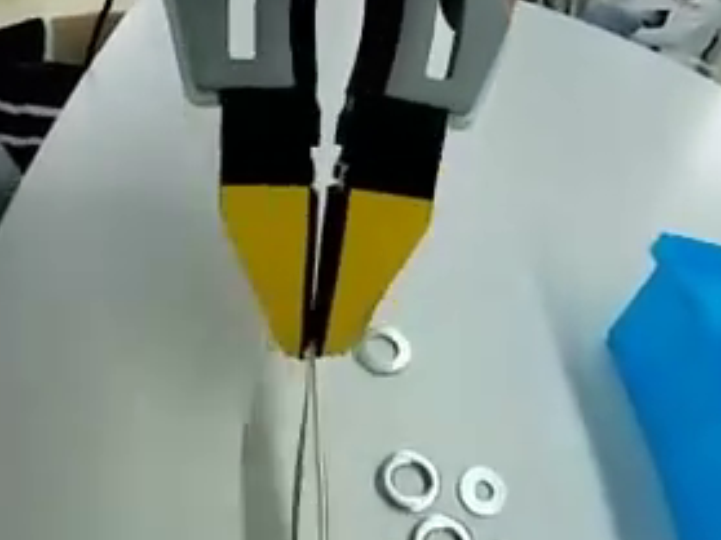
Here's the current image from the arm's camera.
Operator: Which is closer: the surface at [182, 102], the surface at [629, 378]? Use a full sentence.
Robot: In the depth comparison of the surface at [182, 102] and the surface at [629, 378], the closer one is the surface at [629, 378].
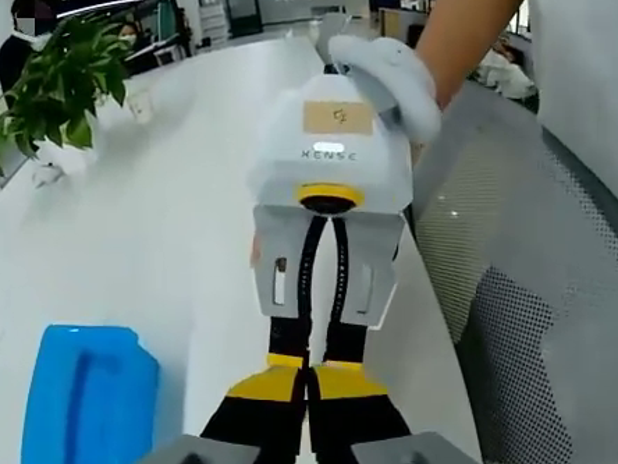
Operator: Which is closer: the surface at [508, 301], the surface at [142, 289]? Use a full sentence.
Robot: In the depth comparison of the surface at [508, 301] and the surface at [142, 289], the closer one is the surface at [508, 301].
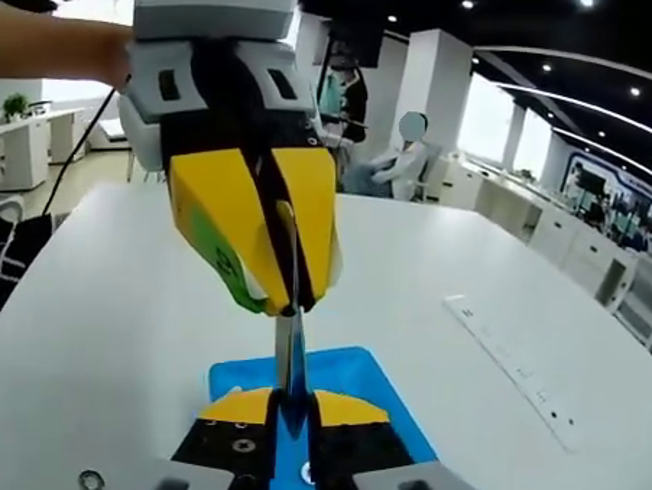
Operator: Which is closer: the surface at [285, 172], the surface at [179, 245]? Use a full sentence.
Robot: In the depth comparison of the surface at [285, 172] and the surface at [179, 245], the closer one is the surface at [285, 172].
